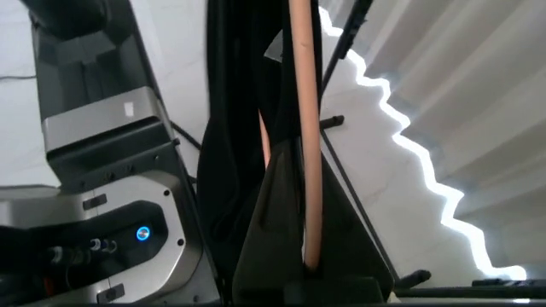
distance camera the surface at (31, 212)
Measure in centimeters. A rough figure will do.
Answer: 29 centimeters, roughly.
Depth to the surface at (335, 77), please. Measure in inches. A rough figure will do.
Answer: 56 inches, roughly.
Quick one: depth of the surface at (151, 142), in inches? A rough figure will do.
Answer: Approximately 14 inches.
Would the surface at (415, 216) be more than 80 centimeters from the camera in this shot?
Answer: yes
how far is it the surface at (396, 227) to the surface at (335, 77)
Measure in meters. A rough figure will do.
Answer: Best guess: 0.78 meters.
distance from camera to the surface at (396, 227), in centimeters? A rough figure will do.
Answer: That's 111 centimeters.
